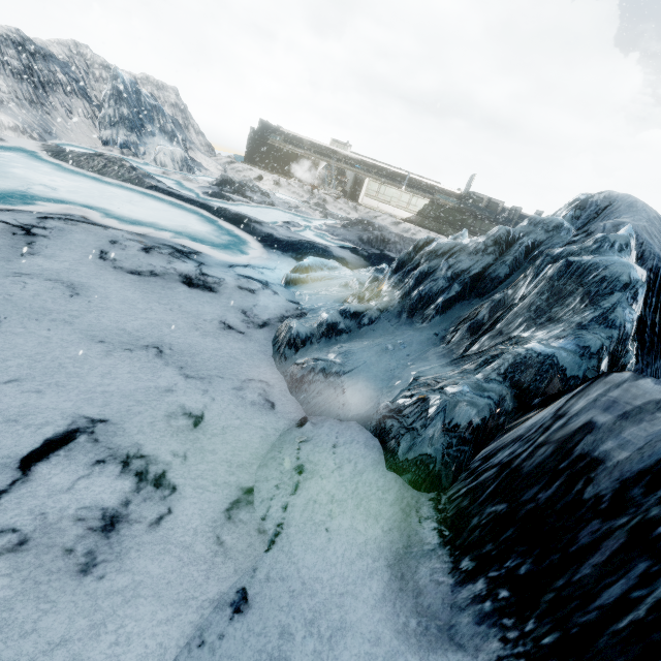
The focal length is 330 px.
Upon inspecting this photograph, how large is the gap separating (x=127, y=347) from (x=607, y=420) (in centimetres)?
660

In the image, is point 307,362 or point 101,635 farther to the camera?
point 307,362

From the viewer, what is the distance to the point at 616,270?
4.01 m

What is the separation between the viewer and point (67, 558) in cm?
293

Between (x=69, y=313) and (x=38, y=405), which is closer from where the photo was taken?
(x=38, y=405)

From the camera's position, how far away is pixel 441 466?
3980 mm

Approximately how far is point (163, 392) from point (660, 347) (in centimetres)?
764

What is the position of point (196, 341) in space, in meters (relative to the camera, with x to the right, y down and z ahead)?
(-2.71, 0.22, 6.70)

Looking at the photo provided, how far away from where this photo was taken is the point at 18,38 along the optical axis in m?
20.7

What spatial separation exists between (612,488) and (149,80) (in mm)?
40961

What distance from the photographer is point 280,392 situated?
6.06 meters

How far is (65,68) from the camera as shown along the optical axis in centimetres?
2405

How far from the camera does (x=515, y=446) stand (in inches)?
130

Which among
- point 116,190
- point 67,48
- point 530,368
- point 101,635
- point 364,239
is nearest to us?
point 101,635

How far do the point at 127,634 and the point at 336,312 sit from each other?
210 inches

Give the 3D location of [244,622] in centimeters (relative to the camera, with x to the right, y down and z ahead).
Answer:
(-76, 257, 291)

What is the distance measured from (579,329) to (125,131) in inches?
1227

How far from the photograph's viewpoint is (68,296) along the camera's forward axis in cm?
657

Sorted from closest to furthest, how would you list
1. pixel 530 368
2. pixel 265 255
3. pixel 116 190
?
pixel 530 368
pixel 265 255
pixel 116 190

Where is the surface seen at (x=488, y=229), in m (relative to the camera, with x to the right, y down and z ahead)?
(16.71, -10.68, 35.06)

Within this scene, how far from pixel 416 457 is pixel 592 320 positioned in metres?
2.60

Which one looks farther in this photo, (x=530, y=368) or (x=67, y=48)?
(x=67, y=48)

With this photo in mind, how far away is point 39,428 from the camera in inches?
156
